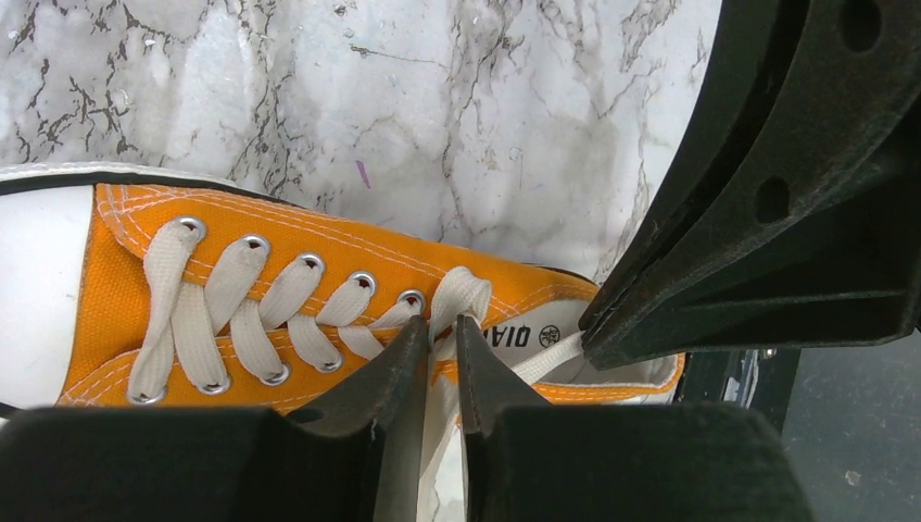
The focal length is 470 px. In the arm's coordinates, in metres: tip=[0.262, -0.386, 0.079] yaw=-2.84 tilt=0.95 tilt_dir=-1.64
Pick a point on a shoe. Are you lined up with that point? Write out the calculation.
Shoe: at (200, 294)
Spot straight below the gripper: (383, 308)
Error right in the image ~ -0.067 m
Error up in the image ~ 0.013 m
Image right, in the arm's axes = (cos(yaw), sin(yaw)) = (cos(-2.84), sin(-2.84)) = (-0.955, -0.297)
Image up, in the arm's axes = (-sin(yaw), cos(yaw)) = (0.297, -0.955)
Move = error right * image right + error up * image up = -0.067 * (-0.955, -0.297) + 0.013 * (0.297, -0.955) = (0.068, 0.007) m
New position = tip + move = (0.262, -0.386) + (0.068, 0.007) = (0.330, -0.379) m
Distance to move = sqrt(0.068**2 + 0.007**2) = 0.068 m
Lined up (within 0.02 m)? 0.068 >= 0.02, so no
